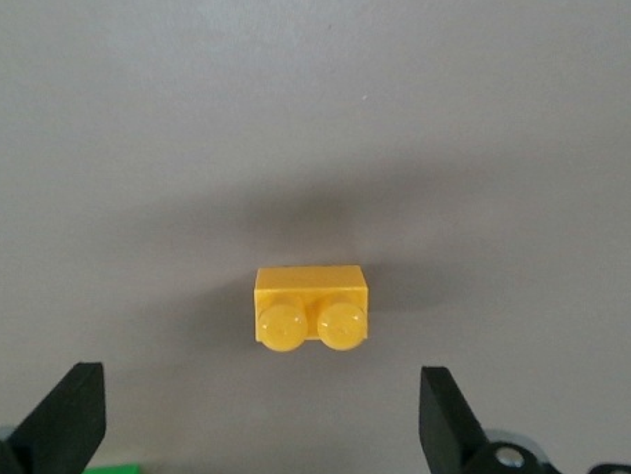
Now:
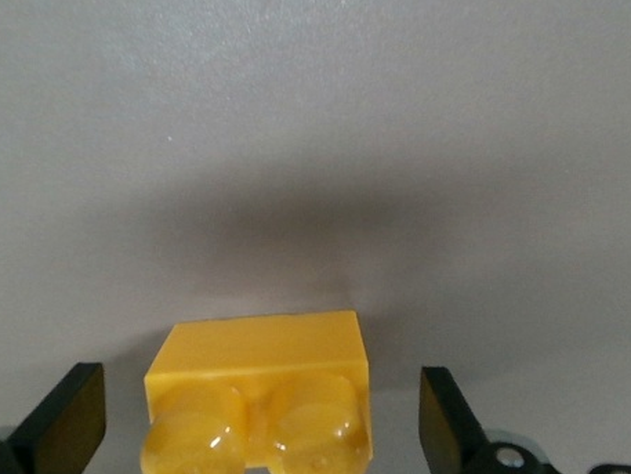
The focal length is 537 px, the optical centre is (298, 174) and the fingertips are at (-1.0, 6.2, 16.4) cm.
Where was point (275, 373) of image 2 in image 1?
[318, 292]
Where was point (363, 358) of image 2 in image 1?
[365, 286]
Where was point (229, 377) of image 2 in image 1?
[296, 292]
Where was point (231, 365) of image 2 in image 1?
[296, 287]
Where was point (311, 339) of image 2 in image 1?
[336, 278]
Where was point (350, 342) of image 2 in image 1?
[358, 280]
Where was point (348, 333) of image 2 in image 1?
[356, 276]
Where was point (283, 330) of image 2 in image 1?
[320, 273]
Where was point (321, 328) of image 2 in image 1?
[339, 272]
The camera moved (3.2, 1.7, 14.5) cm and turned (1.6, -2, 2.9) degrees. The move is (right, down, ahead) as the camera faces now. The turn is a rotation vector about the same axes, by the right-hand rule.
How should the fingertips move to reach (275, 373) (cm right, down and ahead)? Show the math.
In image 1: (318, 292)
Lens distortion: small
With the camera's turn undone = (318, 292) rotated by (-1.6, 2, -2.9) degrees = (343, 306)
Disparity in x = 343 - 275 = 68 px
Pixels from centre = 343 - 298 = 45 px
Depth = (focal length · move right - pixels from centre · move ahead) / disparity = (537 · 3.2 - 45 · 14.5) / 68 = (1718.4 - 652.5) / 68 = 1065.9 / 68 = 15.7 cm
Right of the camera = (x - centre x) · depth / focal length = (275 - 298) · 15.7 / 537 = -0.7 cm
Down from the camera = (y - centre y) · depth / focal length = (373 - 174) · 15.7 / 537 = 5.8 cm
Offset = (right, down, depth) - fingertips = (-0.7, 5.8, 15.7) - (-1.0, 6.2, 16.4) = (0.3, -0.4, -0.7) cm
Is that point where the fingertips would close? yes
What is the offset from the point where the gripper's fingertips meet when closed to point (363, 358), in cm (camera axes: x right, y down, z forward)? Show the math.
In image 1: (365, 286)
Lens distortion: small
With the camera's turn undone = (365, 286) rotated by (-1.6, 2, -2.9) degrees = (391, 298)
Disparity in y = 298 - 358 = -60 px
Pixels from centre = 298 - 174 = 124 px
Depth = (focal length · move down - pixels from centre · move ahead) / disparity = (537 · 1.7 - 124 · 14.5) / (-60) = (912.9 - 1798) / (-60) = -885.1 / (-60) = 14.8 cm
Right of the camera = (x - centre x) · depth / focal length = (363 - 298) · 14.8 / 537 = 1.8 cm
Down from the camera = (y - centre y) · depth / focal length = (358 - 174) · 14.8 / 537 = 5.1 cm
Offset = (right, down, depth) - fingertips = (1.8, 5.1, 14.8) - (-1.0, 6.2, 16.4) = (2.8, -1.1, -1.6) cm
Is that point where the fingertips would close? maybe
